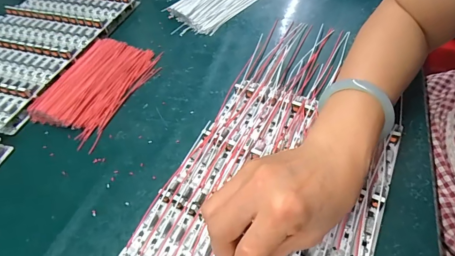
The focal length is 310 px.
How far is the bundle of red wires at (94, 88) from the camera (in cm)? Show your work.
Endpoints: (154, 53), (77, 148)
Actual span ~ 16.0 cm
Apparent span = sqrt((154 - 77)**2 + (148 - 53)**2) = 122 px
Distance from the camera = focal length * actual span / apparent span = 310 * 16.0 / 122 = 40.7 cm
